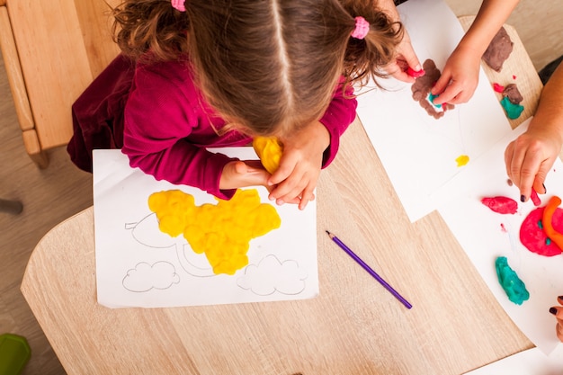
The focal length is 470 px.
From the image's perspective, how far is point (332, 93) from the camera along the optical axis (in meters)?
0.53

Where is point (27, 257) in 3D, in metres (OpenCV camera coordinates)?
(-0.61, 0.17, 1.14)

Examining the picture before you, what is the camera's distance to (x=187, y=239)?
68 cm

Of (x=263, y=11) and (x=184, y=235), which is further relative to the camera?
(x=184, y=235)

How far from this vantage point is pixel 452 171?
729 mm

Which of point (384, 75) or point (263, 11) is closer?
point (263, 11)

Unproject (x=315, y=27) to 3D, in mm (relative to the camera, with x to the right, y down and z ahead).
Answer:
(31, -149, 441)

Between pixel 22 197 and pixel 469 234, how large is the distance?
1.01m

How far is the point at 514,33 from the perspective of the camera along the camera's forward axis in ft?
2.52

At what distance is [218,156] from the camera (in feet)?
2.27

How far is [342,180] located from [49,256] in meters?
0.43

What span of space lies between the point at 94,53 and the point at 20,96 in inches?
5.6

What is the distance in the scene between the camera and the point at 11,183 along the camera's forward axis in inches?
45.5

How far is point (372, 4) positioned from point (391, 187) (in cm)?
28

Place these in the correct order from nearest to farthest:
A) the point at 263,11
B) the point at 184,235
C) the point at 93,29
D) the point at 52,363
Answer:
the point at 263,11 < the point at 184,235 < the point at 93,29 < the point at 52,363

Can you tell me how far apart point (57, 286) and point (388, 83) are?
57 cm

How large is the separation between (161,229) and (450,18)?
56 cm

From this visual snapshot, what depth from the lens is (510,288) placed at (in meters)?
0.71

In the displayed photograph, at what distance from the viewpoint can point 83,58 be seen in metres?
0.81

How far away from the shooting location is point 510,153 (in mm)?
733

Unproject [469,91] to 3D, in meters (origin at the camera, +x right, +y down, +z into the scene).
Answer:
(0.29, -0.15, 0.72)

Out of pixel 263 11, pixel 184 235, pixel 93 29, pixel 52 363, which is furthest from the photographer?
pixel 52 363

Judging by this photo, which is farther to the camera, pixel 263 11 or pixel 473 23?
pixel 473 23
